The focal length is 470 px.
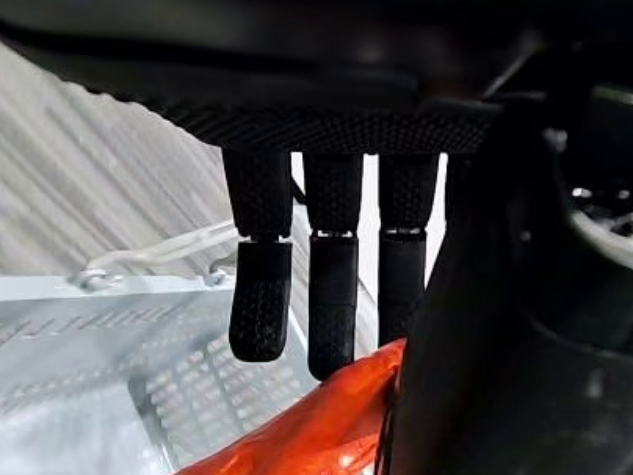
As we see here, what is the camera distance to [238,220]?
150 mm

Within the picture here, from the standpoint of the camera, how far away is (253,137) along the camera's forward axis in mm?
87

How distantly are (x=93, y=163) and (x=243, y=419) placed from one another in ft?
2.529

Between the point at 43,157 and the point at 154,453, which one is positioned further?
the point at 43,157

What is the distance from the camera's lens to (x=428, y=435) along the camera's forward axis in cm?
7.5

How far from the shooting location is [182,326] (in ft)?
1.417

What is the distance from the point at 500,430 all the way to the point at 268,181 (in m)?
0.095

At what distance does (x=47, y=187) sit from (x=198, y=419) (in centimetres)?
64.0

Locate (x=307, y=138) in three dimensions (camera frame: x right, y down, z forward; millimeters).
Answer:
(-1, -17, 86)

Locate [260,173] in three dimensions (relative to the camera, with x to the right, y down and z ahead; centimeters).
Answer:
(-1.5, -1.7, 13.7)

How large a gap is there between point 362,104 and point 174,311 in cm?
36.4

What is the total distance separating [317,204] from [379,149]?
0.070 metres

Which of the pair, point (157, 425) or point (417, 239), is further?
point (157, 425)

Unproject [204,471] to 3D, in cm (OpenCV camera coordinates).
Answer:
(-2.9, 6.3, 12.7)

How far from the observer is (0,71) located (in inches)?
37.85

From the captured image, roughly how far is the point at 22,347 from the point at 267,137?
0.973 ft

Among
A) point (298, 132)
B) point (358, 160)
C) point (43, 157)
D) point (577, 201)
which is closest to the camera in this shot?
point (577, 201)

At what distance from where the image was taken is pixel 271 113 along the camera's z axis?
7.8 cm

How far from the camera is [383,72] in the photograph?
0.056 metres

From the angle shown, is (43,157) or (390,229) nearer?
(390,229)

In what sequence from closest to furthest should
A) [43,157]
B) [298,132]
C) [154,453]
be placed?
[298,132] < [154,453] < [43,157]

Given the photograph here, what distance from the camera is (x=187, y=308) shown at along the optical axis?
1.318 ft

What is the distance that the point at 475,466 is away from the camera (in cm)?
7.0
